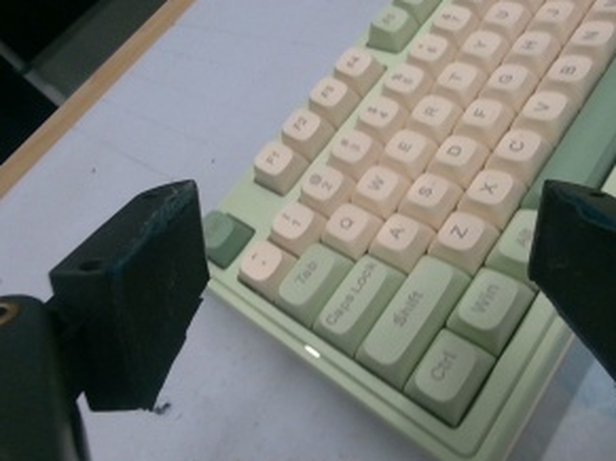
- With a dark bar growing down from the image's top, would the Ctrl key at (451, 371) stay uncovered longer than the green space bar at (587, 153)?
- Yes
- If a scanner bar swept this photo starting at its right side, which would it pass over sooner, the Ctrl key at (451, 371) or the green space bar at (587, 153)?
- The green space bar
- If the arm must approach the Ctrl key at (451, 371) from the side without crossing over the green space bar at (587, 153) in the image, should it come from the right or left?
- Left
